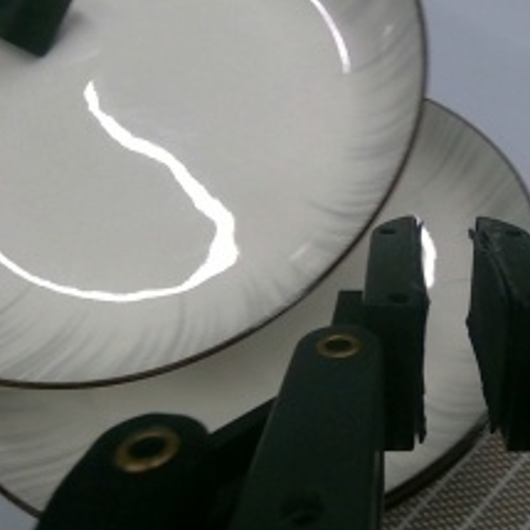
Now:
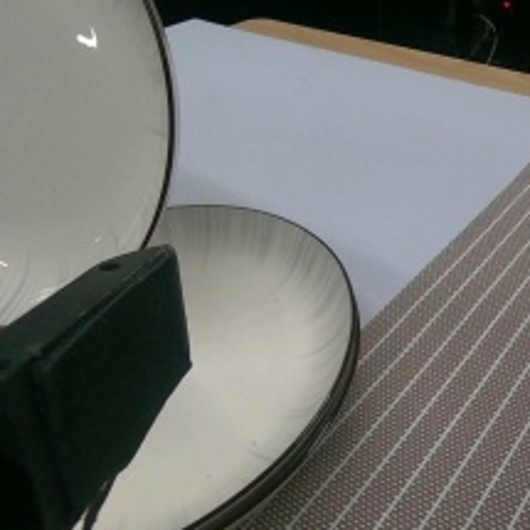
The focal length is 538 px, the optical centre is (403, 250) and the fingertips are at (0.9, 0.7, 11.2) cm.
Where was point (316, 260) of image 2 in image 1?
[503, 182]
